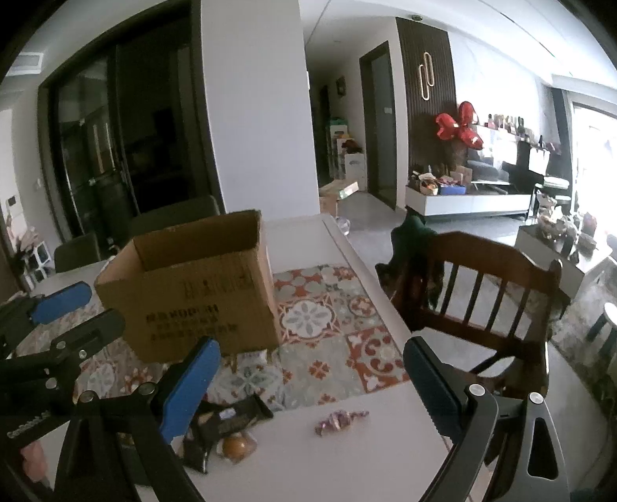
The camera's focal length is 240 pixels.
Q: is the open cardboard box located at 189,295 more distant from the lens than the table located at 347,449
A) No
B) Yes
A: B
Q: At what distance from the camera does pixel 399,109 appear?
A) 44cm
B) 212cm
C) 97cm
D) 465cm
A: B
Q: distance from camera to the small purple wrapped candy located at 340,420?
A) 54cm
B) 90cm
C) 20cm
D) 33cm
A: C
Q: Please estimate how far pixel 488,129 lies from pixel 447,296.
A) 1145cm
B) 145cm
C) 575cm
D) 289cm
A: D
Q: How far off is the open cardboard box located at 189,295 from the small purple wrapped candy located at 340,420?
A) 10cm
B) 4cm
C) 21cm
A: C
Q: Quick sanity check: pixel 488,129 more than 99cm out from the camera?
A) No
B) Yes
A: B
